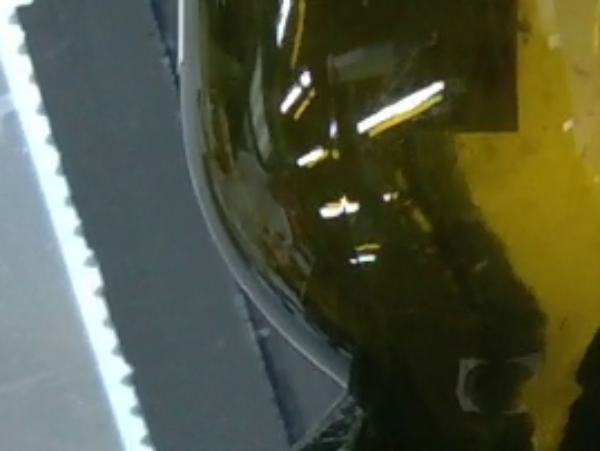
<question>Give me the range from the camera to pixel (525, 373). Use m. Round it.</question>
<answer>Looks like 0.10 metres.</answer>
<question>What distance is the shoulder located at (485, 43) from the camera at in m? Round it.</question>
<answer>It's about 0.09 metres away.</answer>
<question>What's the spatial distance between pixel (525, 373) and the shoulder located at (485, 43) in m? Round it.</question>
<answer>My estimate is 0.04 metres.</answer>
<question>How far away from the viewer does pixel (520, 394) sit in m? Round it.</question>
<answer>It's about 0.10 metres away.</answer>
<question>Please report the distance between the lens and pixel (458, 197). Use m. Round it.</question>
<answer>Its depth is about 0.10 metres.</answer>
<question>I'd like the distance from the camera to pixel (322, 12). Use m. Round it.</question>
<answer>Roughly 0.10 metres from the viewpoint.</answer>
